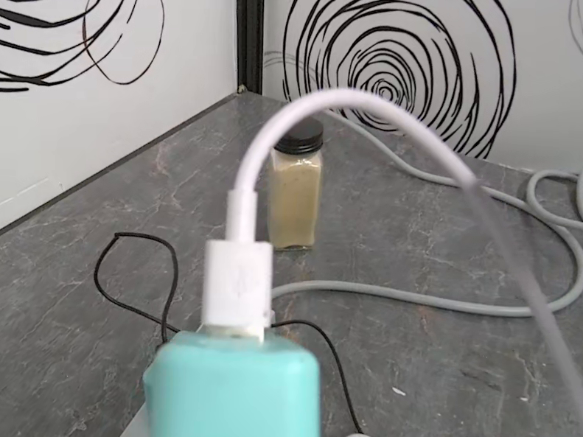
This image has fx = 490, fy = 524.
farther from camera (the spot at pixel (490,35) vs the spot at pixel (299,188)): the spot at pixel (490,35)
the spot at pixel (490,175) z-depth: 57.4 centimeters
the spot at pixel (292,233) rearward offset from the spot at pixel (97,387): 11.7 centimeters
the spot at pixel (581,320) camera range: 41.2 centimeters
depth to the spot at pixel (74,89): 52.8 centimeters
